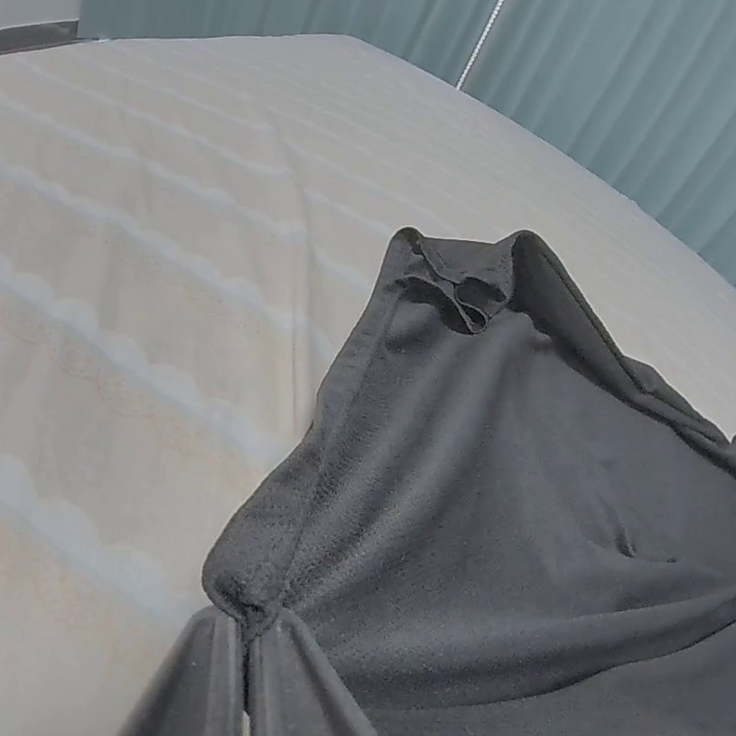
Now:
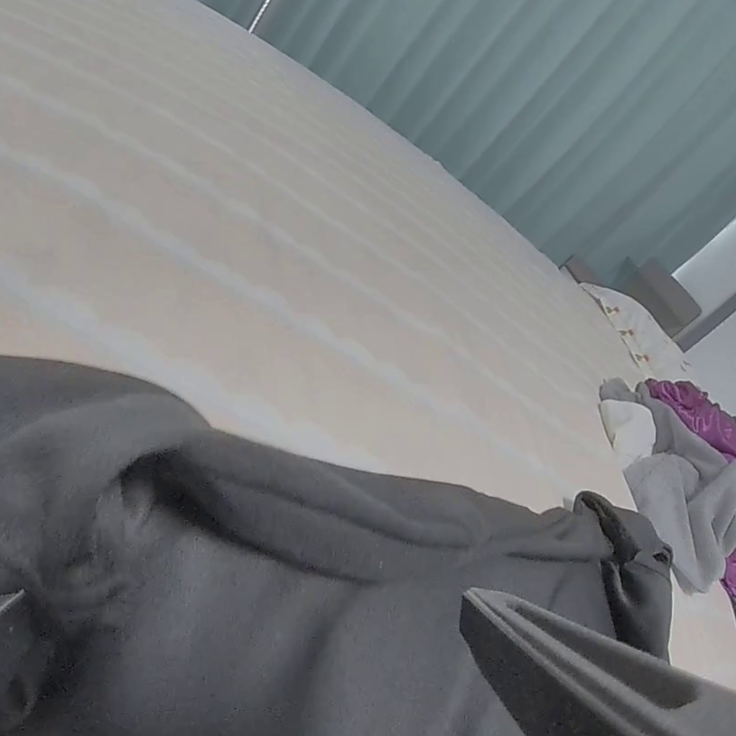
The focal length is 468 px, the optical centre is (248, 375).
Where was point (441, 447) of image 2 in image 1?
hidden
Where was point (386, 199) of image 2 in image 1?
[592, 232]
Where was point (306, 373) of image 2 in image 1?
hidden
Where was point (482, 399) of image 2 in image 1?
[664, 364]
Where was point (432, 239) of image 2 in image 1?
[629, 264]
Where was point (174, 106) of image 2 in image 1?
[449, 165]
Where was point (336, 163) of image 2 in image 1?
[554, 205]
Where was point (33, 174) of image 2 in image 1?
[406, 205]
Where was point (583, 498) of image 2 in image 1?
out of view
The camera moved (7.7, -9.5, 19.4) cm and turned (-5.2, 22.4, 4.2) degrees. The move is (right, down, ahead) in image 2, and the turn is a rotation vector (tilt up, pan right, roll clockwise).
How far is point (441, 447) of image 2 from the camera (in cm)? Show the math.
In image 1: hidden, so can't triangulate
Depth ≈ 24.9 cm
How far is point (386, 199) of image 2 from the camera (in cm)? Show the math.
In image 1: (592, 232)
Lens distortion: too large to triangulate
Depth ≈ 51.0 cm
